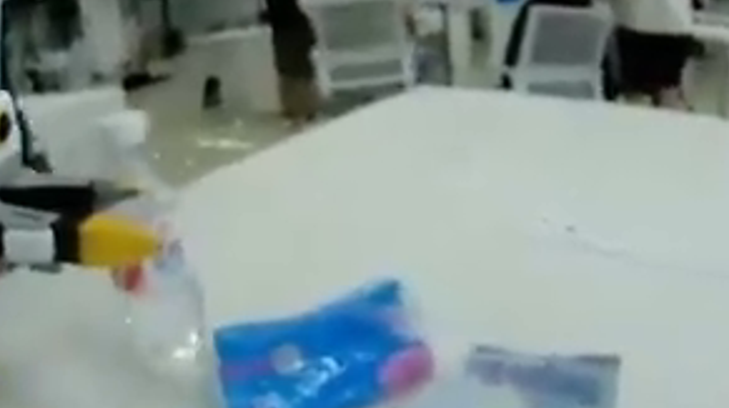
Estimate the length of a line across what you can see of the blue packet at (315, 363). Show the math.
Actual span ≈ 12.7 cm
Opposite edges: (221, 391), (416, 334)
Span in the image = √((416 - 221)² + (391 - 334)²) = 203 px
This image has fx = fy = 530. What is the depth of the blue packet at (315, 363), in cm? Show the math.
Depth = focal length · actual span / span in the image = 530 · 12.7 / 203 = 33.2 cm
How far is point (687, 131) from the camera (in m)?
0.754
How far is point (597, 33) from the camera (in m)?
2.163
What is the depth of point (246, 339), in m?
0.312
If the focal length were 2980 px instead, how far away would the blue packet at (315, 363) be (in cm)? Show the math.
Depth = focal length · actual span / span in the image = 2980 · 12.7 / 203 = 186.4 cm
